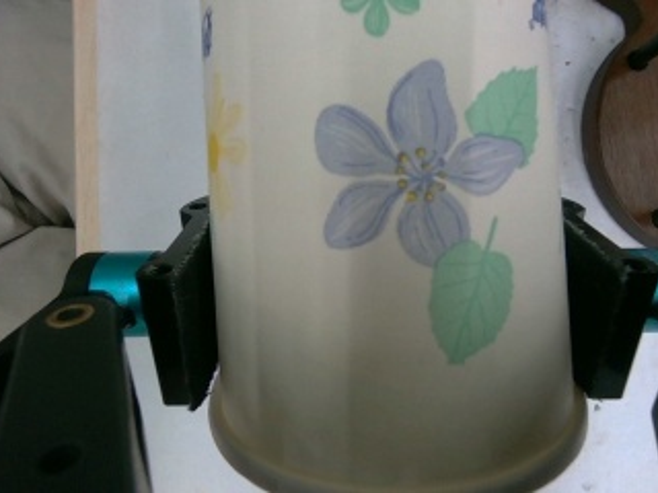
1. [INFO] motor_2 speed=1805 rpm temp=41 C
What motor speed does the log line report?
The log line reports a motor speed of 1805 rpm.
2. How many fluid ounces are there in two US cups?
There are 16 US fluid ounces in two US cups.
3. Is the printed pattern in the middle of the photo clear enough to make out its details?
Yes, the pattern is in fairly good focus, with fine details such as veins and edges visible.
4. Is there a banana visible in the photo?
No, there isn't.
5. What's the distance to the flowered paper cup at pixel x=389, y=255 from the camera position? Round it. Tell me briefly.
Roughly 2 in from the viewpoint.
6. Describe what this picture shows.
A black gripper with teal parts holds a cream-coloured cup decorated with flowers and leaves above a pale surface.
